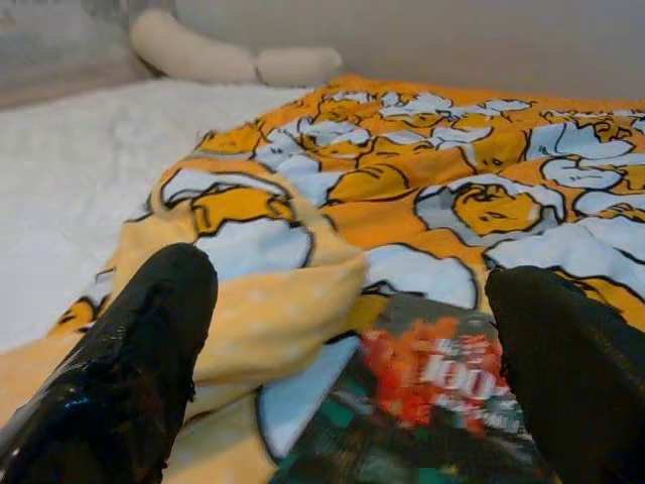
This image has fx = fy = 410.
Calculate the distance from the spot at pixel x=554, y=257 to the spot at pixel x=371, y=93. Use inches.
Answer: 28.9 in
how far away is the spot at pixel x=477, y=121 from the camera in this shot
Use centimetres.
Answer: 81.1 cm
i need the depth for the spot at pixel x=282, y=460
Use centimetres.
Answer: 23.6 cm
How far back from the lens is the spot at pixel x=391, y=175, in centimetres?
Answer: 54.1 cm
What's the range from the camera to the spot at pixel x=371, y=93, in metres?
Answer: 1.012 m
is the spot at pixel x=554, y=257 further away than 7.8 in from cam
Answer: Yes
